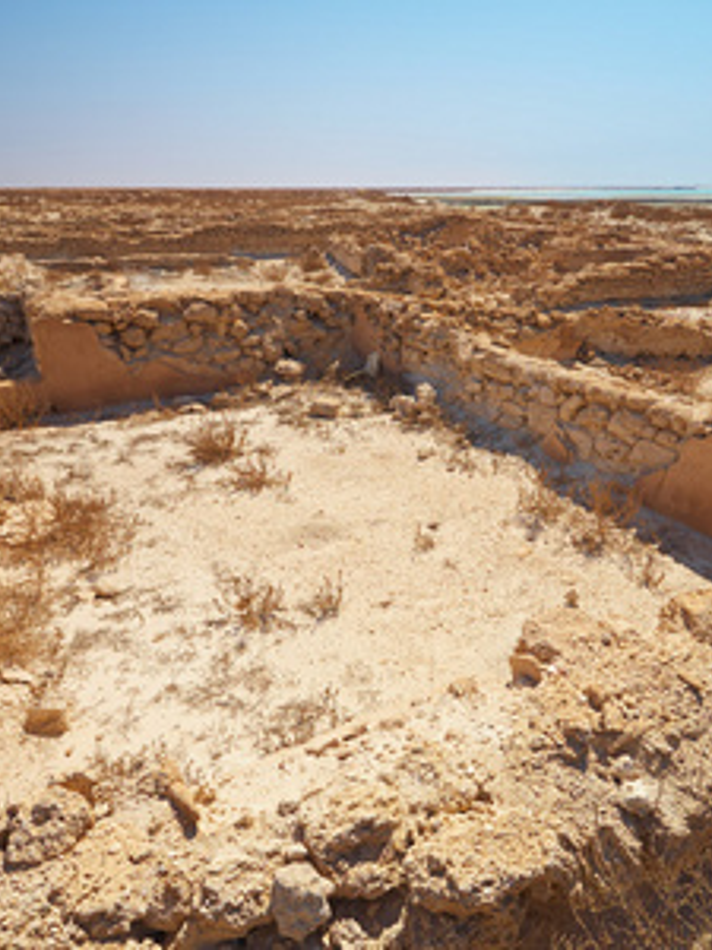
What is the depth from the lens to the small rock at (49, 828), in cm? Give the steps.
Edge pixels: (3, 855), (93, 806)
Actual span parallel to the image plane: about 30.8 cm
Apparent span = sqrt((93 - 3)^2 + (855 - 806)^2) = 102 px
Focal length: about 660 px
Distance from the camera = focal length * actual span / apparent span = 660 * 30.8 / 102 = 199.3 cm
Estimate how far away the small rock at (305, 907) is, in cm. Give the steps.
Edge pixels: (300, 862), (300, 942)
Actual span parallel to the image plane: about 22.8 cm
Apparent span = 942 - 862 = 80 px
Distance from the camera = focal length * actual span / apparent span = 660 * 22.8 / 80 = 188.1 cm
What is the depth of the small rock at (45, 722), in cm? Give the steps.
Edge pixels: (23, 724), (68, 724)
Actual span parallel to the image plane: about 22.1 cm
Apparent span = 68 - 23 = 45 px
Distance from the camera = focal length * actual span / apparent span = 660 * 22.1 / 45 = 324.1 cm
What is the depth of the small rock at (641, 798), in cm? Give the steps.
Edge pixels: (617, 798), (659, 798)
Actual span parallel to the image plane: about 15.0 cm
Apparent span = 659 - 617 = 42 px
Distance from the camera = focal length * actual span / apparent span = 660 * 15.0 / 42 = 235.7 cm
